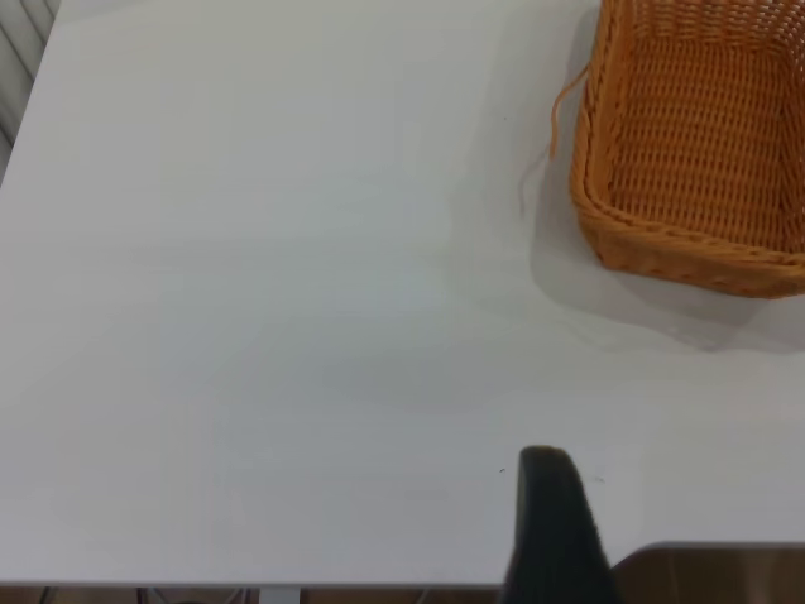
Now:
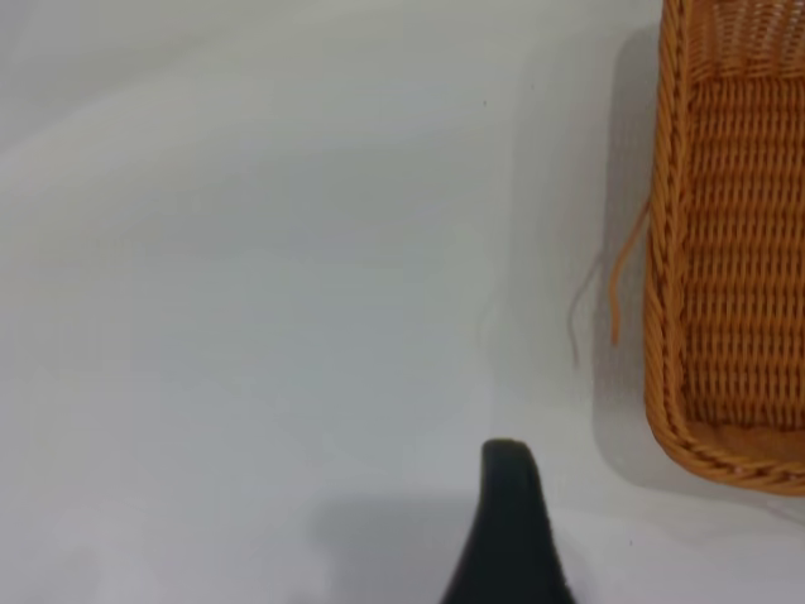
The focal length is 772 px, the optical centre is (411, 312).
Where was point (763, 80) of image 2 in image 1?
[689, 41]
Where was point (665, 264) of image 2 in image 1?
[596, 101]
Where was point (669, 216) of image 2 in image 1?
[602, 72]
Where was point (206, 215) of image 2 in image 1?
[234, 77]
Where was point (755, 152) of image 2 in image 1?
[678, 86]
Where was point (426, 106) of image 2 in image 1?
[424, 27]
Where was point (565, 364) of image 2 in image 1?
[512, 213]
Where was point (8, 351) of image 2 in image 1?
[48, 150]
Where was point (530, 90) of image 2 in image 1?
[508, 27]
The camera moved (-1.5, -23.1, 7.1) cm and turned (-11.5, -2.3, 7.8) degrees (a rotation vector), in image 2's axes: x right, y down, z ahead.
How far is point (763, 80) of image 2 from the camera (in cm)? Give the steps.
In image 1: (689, 41)
Lens distortion: small
Without the rotation = (689, 41) rotated by (11.5, 2.3, -7.8) degrees = (700, -198)
Disparity in y = -198 - 80 = -278 px
Pixels from centre = -198 - 312 = -510 px
Depth = (focal length * move down - pixels from centre * move ahead) / disparity = (772 * (-23.1) - (-510) * 7.1) / (-278) = (-17833.2 - (-3621)) / (-278) = -14212.2 / (-278) = 51.1 cm
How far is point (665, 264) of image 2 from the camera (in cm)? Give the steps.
In image 1: (596, 101)
Lens distortion: small
Without the rotation = (596, 101) rotated by (11.5, 2.3, -7.8) degrees = (602, -109)
Disparity in y = -109 - 264 = -373 px
Pixels from centre = -109 - 312 = -421 px
Depth = (focal length * move down - pixels from centre * move ahead) / disparity = (772 * (-23.1) - (-421) * 7.1) / (-373) = (-17833.2 - (-2989.1)) / (-373) = -14844.1 / (-373) = 39.8 cm
